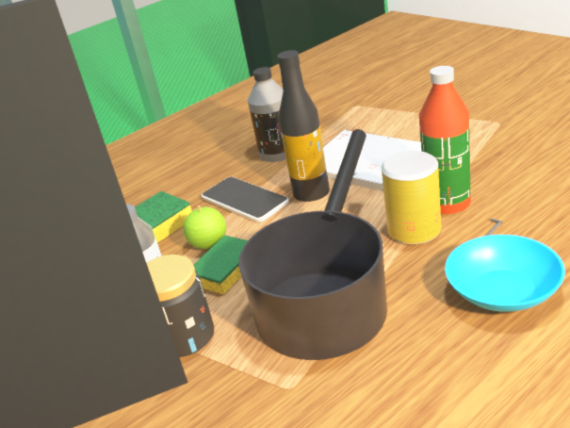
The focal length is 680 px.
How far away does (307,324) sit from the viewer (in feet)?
2.449

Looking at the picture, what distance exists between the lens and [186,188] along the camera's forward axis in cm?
117.1

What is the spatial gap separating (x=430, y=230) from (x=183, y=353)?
0.364 m

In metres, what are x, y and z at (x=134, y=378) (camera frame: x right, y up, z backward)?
(-0.133, -0.145, -0.598)

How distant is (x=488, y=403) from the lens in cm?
69.0

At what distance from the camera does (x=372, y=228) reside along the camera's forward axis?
2.664ft

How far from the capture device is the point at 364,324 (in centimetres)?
76.9

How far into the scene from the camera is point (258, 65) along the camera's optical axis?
2.782 metres

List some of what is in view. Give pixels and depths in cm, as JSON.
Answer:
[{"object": "phone", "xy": [245, 199], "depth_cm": 108.8}, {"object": "bottle", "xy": [447, 139], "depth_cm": 91.1}, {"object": "sponge", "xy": [220, 265], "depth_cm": 91.9}]

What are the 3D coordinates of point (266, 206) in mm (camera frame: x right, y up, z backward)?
(-29, 11, -1058)

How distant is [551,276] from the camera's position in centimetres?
80.2

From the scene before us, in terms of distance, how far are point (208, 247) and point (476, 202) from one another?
1.296 feet

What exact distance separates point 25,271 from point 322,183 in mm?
608

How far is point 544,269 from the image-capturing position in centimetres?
81.9
